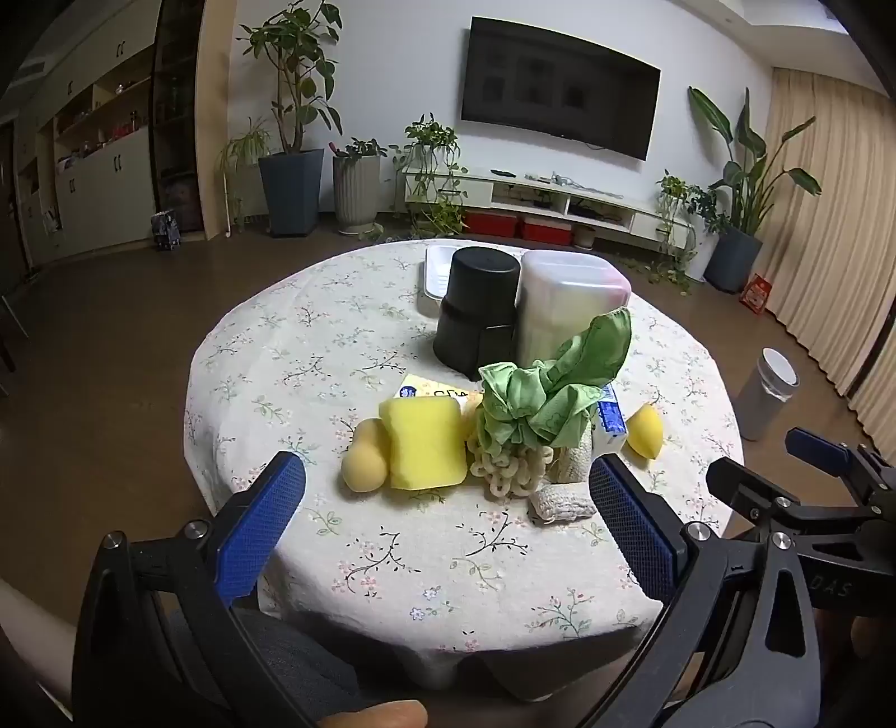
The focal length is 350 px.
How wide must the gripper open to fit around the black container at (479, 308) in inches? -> 3.0
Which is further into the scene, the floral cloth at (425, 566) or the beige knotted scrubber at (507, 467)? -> beige knotted scrubber
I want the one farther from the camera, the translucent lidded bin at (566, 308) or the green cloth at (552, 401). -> translucent lidded bin
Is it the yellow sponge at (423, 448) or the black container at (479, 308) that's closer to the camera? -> yellow sponge
